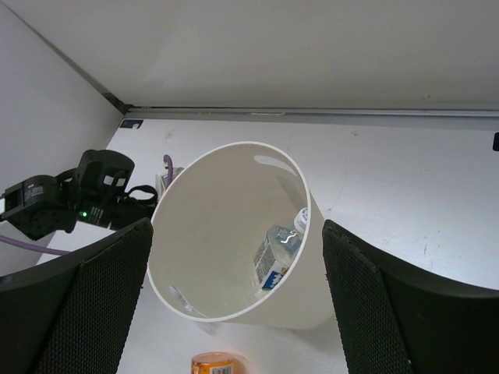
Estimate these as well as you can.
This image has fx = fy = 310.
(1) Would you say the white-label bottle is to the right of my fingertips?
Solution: Yes
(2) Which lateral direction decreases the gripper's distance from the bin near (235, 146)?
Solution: left
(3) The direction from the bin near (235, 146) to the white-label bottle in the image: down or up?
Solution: down
